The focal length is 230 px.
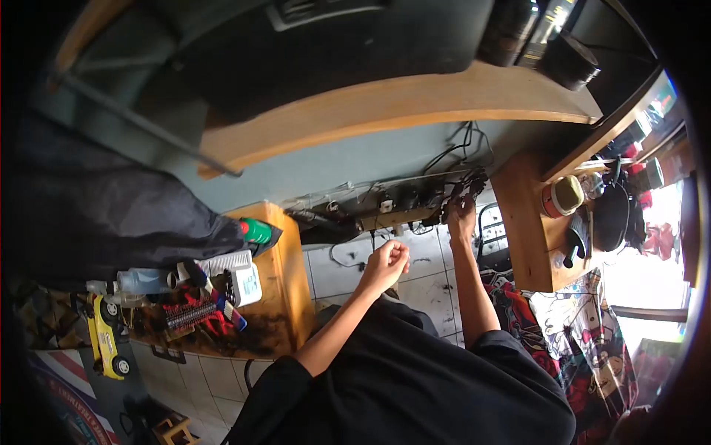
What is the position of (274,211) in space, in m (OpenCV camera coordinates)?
(-0.173, -0.036, 0.493)

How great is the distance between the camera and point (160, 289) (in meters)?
0.395

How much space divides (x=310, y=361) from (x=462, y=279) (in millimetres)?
322

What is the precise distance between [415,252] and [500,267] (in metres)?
0.509

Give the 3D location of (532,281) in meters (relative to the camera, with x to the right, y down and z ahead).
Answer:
(0.478, 0.142, 0.446)

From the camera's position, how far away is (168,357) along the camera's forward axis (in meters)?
1.329

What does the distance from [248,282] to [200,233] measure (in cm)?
18.2

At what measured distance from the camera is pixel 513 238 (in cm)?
51.7

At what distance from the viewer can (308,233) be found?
0.733 m

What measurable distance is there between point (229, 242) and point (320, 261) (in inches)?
40.98

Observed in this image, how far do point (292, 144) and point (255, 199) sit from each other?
0.383 meters

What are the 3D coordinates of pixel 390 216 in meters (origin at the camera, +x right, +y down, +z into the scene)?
(0.126, -0.036, 0.731)

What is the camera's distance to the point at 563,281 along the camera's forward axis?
35.8 centimetres

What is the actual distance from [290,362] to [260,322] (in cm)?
14.2

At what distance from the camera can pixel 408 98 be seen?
0.123 m

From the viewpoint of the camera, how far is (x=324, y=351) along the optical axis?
1.107ft

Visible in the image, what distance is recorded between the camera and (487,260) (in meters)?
1.091

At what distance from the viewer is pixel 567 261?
331 millimetres
